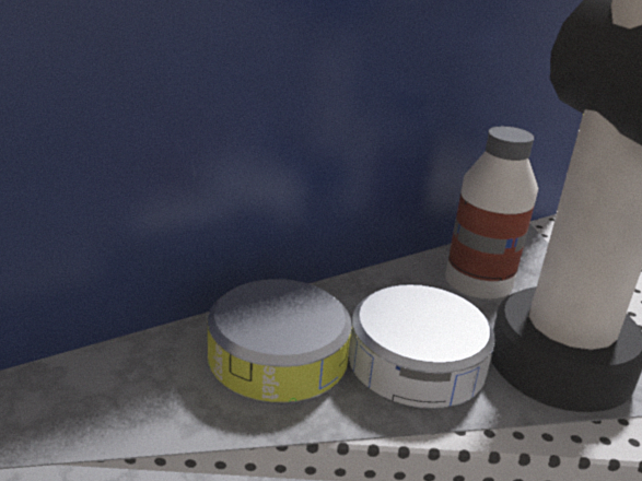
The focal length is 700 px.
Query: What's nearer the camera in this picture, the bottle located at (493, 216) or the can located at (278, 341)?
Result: The can
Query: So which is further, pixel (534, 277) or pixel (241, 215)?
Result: Pixel (534, 277)
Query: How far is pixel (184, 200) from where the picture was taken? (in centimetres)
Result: 41.7 cm
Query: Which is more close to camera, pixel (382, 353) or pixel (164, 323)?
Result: Pixel (382, 353)
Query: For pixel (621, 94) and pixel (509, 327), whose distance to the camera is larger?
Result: Pixel (509, 327)
